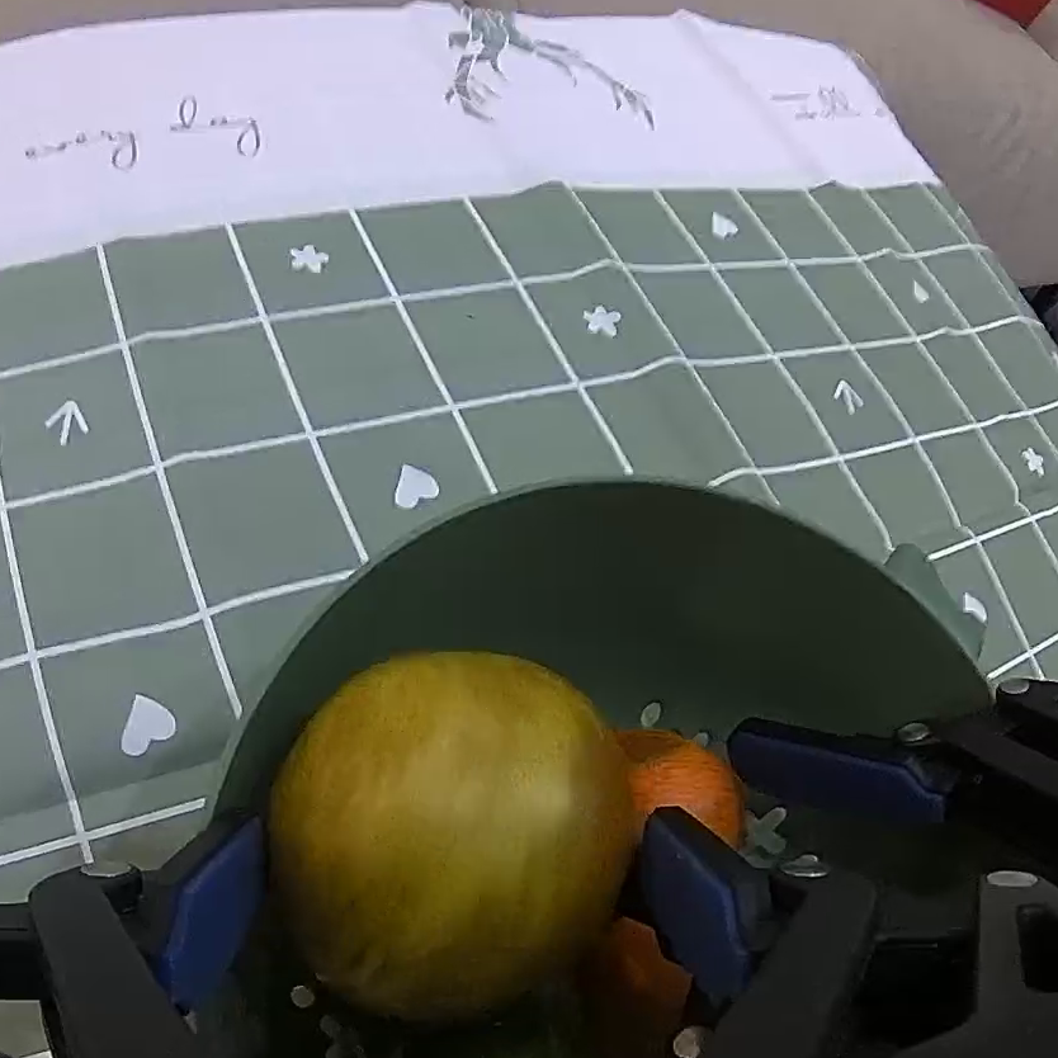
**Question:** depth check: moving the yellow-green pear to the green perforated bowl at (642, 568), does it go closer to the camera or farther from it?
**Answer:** farther

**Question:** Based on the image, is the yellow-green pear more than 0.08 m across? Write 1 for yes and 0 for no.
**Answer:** 0

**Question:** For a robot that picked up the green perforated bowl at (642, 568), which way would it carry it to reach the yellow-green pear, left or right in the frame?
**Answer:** left

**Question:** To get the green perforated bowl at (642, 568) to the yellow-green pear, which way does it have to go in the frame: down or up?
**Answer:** down

